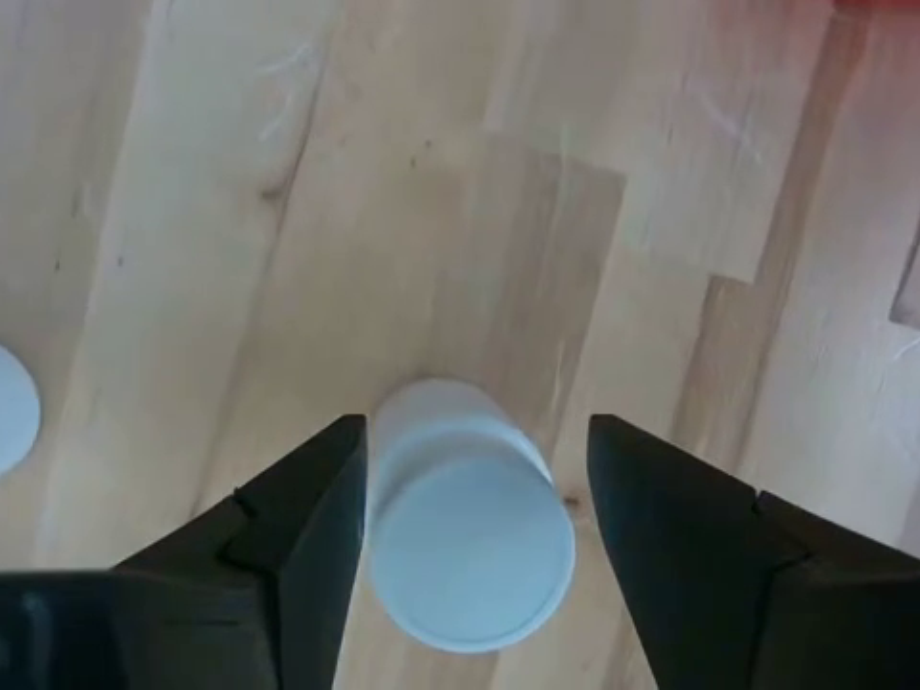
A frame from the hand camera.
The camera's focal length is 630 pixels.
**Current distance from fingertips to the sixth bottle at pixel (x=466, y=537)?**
1.8 cm.

